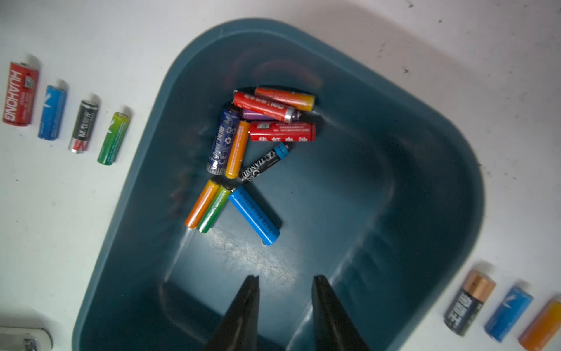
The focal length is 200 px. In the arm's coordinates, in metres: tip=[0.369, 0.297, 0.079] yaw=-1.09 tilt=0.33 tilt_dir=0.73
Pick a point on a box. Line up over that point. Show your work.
Box: at (348, 197)
Spot straight below the gripper: (289, 228)
Offset right in the image ≈ 0.045 m
Offset up in the image ≈ 0.026 m
Image right, in the arm's axes = (cos(yaw), sin(yaw)) = (cos(-1.09), sin(-1.09)) = (0.462, -0.887)
Image up, in the arm's axes = (-sin(yaw), cos(yaw)) = (0.887, 0.462)
Move = offset right × image right + offset up × image up = 0.045 × (0.462, -0.887) + 0.026 × (0.887, 0.462) = (0.044, -0.028) m
Goal = tip + move = (0.369, 0.297) + (0.044, -0.028) = (0.413, 0.269) m
Distance to move = √(0.044² + (-0.028)²) = 0.052 m
Lined up already (within 0.02 m)? 0.052 ≥ 0.02, so no
